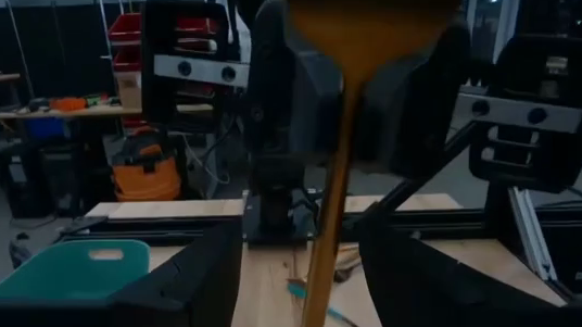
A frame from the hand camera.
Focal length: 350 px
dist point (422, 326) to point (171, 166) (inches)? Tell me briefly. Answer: Around 108.4 in.
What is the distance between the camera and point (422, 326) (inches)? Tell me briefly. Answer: Approximately 2.8 in.
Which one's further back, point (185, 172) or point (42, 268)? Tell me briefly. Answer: That's point (185, 172).
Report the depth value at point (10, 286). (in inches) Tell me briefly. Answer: Roughly 14.7 in from the viewpoint.
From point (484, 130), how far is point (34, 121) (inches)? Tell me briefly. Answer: Looks like 137.3 in.
